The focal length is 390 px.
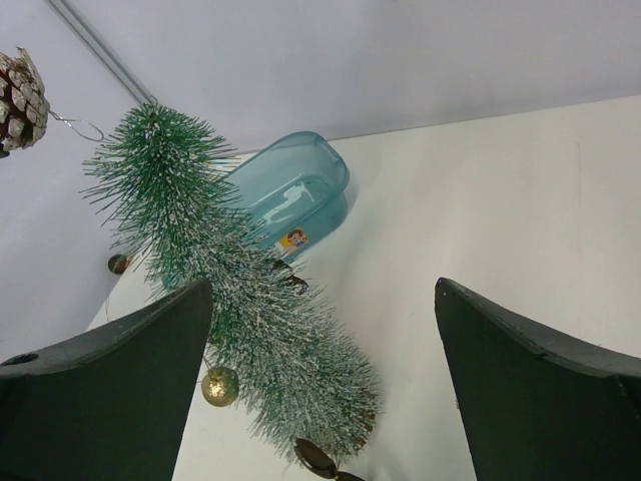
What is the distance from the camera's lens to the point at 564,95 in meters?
0.629

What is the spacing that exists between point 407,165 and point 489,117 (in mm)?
166

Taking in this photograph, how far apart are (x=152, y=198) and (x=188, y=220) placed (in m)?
0.023

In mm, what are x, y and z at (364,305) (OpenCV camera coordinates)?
(56, 88, 559)

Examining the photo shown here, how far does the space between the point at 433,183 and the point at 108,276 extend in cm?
75.1

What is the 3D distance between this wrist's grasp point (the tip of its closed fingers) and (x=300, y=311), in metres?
0.166

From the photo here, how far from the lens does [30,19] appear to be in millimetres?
763

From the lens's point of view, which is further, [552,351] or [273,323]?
[273,323]

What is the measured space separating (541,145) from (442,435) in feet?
1.447

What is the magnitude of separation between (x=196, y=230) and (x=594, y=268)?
17.62 inches

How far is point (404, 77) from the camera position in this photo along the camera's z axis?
2.284ft

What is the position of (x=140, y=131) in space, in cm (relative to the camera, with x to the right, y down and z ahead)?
(-8.9, -5.4, 18.9)

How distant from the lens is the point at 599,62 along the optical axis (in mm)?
574

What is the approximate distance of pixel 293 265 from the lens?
670 millimetres

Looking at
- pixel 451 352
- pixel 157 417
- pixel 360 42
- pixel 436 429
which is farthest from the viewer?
pixel 360 42

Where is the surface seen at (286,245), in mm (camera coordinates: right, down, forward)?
(-61, 3, 635)

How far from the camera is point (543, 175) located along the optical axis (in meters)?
0.554

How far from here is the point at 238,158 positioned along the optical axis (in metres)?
0.978

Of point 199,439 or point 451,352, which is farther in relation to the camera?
point 199,439

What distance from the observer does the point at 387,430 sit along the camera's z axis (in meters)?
0.445

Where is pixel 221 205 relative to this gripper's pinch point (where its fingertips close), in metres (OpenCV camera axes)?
(-0.059, -0.038, 0.079)

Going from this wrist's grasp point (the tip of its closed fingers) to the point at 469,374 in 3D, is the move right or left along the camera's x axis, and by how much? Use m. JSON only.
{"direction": "right", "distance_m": 0.044}

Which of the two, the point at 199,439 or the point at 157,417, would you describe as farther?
the point at 199,439

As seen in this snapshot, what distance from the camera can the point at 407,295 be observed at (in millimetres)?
538

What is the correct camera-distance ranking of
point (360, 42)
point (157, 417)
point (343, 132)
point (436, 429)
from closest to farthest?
point (157, 417) < point (436, 429) < point (360, 42) < point (343, 132)

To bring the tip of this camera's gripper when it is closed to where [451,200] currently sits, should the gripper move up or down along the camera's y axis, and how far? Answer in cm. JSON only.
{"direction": "up", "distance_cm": 8.1}

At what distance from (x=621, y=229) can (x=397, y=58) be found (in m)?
0.432
